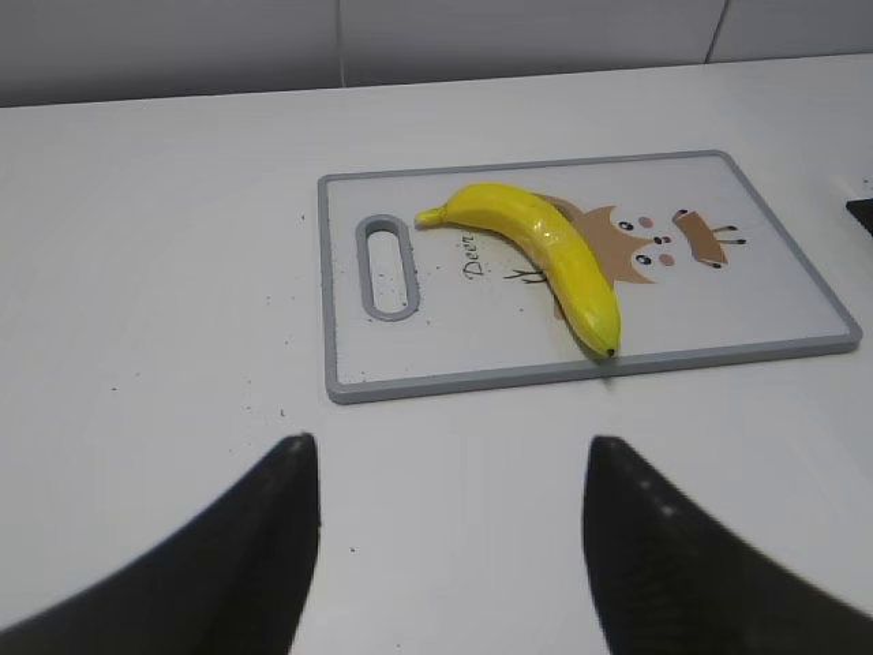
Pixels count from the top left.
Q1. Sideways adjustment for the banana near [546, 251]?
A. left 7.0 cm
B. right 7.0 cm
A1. B

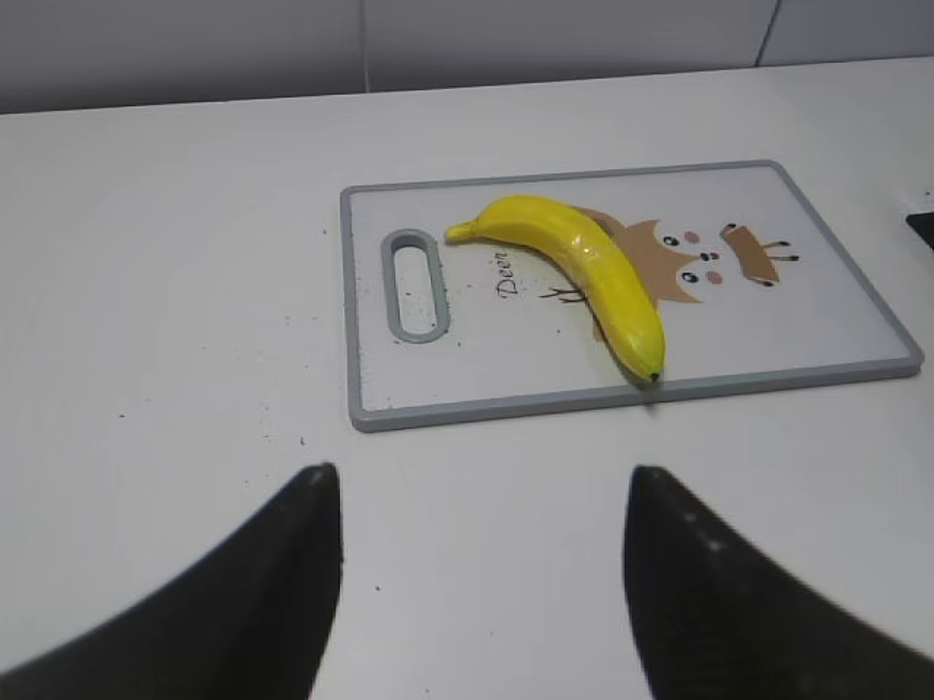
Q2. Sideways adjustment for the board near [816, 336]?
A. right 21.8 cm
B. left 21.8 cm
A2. A

